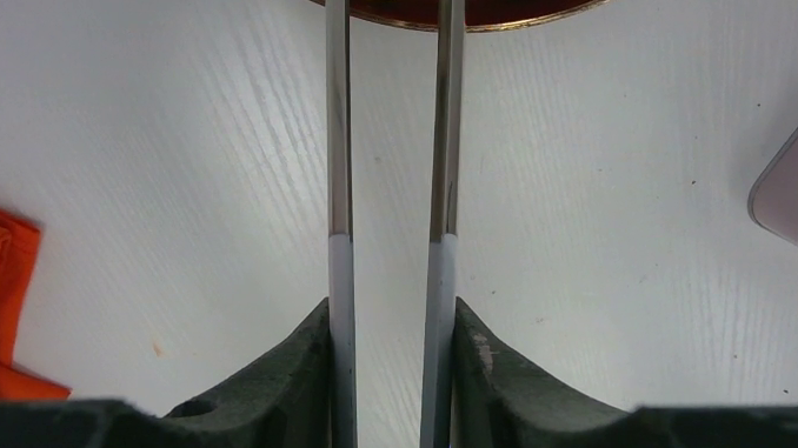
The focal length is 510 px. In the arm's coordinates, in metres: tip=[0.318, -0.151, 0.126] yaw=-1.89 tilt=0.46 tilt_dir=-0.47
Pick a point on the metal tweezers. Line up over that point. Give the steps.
Metal tweezers: pixel (434, 419)
Where the gripper would land: (377, 181)
Gap right in the image ≈ 0.006 m
Gap up in the image ≈ -0.002 m
Image right, in the arm's axes = (cos(yaw), sin(yaw)) = (cos(-1.89), sin(-1.89)) = (-0.314, -0.949)
Image up, in the arm's axes = (-sin(yaw), cos(yaw)) = (0.949, -0.314)
Move = gap right × image right + gap up × image up = 0.006 × (-0.314, -0.949) + (-0.002) × (0.949, -0.314) = (-0.004, -0.005) m
Goal = tip + move = (0.318, -0.151) + (-0.004, -0.005) = (0.314, -0.156) m
Length of the move = √((-0.004)² + (-0.005)²) = 0.006 m
Lined up to begin with (within 0.02 m)? 0.006 < 0.02, so yes
